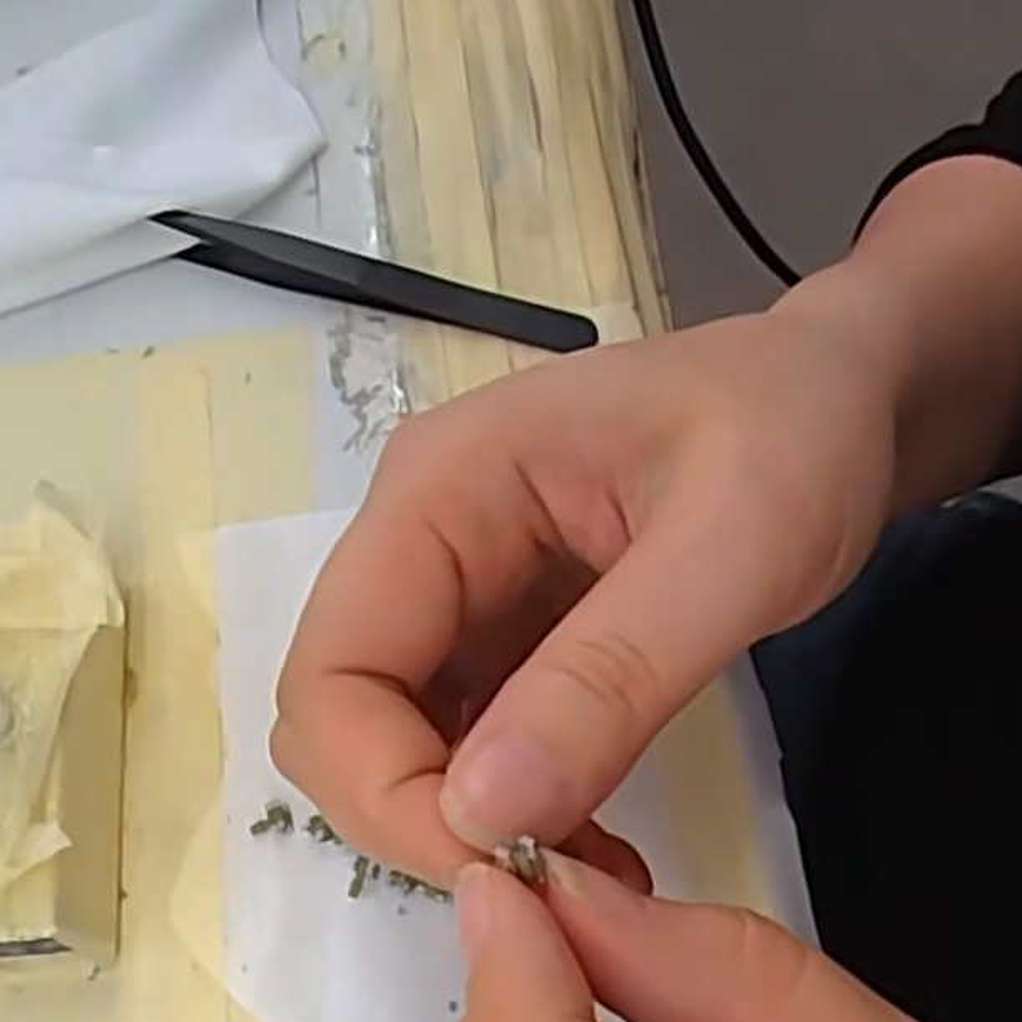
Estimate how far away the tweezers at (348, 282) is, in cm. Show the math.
Edge pixels: (156, 222), (598, 343)
Real span across the line of sight ≈ 10.7 cm
Span in pixels = √((598 − 156)² + (343 − 222)²) = 458 px
Focal length ≈ 1150 px
Distance from the camera = focal length × real span ÷ span in pixels = 1150 × 10.7 ÷ 458 = 26.9 cm
